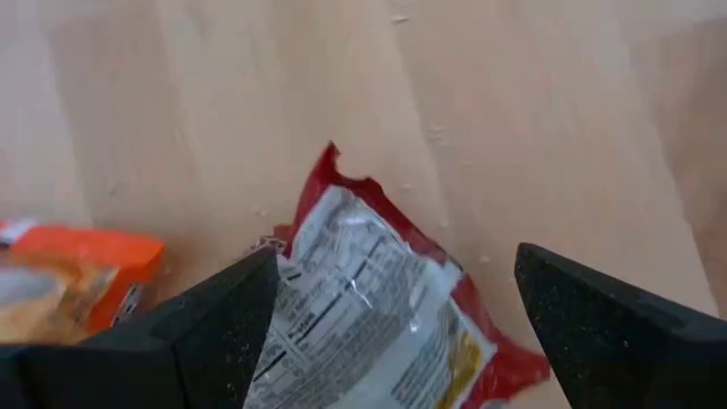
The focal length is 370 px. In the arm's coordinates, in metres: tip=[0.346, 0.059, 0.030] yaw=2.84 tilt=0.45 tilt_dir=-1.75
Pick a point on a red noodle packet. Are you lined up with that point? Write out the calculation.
Red noodle packet: pixel (369, 307)
Spot straight below the gripper: (399, 266)
Gap right in the image ≈ -0.009 m
Gap up in the image ≈ -0.011 m
Image right, in the arm's axes = (cos(yaw), sin(yaw)) = (cos(2.84), sin(2.84)) = (-0.955, 0.297)
Image up, in the arm's axes = (-sin(yaw), cos(yaw)) = (-0.297, -0.955)
Move = gap right · image right + gap up · image up = -0.009 · (-0.955, 0.297) + (-0.011) · (-0.297, -0.955) = (0.012, 0.008) m
New position = tip + move = (0.346, 0.059) + (0.012, 0.008) = (0.358, 0.067) m
Distance to move = √(0.012² + 0.008²) = 0.014 m
Lined up (within 0.02 m)? 0.014 < 0.02, so yes
